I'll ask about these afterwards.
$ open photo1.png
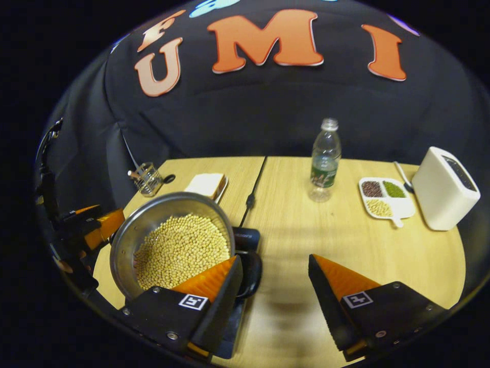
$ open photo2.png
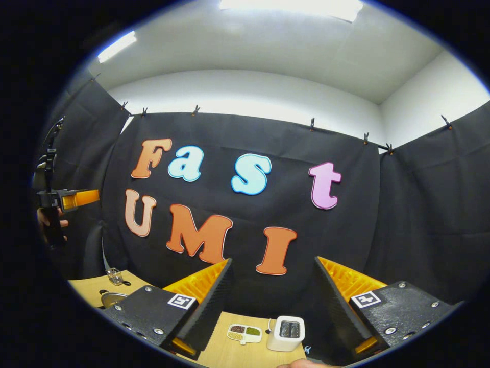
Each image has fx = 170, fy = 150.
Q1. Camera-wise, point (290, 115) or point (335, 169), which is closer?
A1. point (335, 169)

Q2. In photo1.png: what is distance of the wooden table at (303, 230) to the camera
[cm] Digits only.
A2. 31.6

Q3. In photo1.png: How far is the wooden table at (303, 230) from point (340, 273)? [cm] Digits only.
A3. 23.9

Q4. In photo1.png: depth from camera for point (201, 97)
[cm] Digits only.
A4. 49.9

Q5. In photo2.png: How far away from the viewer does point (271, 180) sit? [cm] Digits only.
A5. 77.2

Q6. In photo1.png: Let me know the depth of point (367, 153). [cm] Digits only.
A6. 47.9

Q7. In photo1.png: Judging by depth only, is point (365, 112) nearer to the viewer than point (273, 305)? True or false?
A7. false

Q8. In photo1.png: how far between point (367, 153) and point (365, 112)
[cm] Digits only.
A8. 18.8

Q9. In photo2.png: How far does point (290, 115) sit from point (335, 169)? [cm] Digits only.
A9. 106.8

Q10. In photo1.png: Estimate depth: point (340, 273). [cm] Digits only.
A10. 8.7

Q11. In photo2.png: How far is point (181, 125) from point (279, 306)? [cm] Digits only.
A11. 130.3

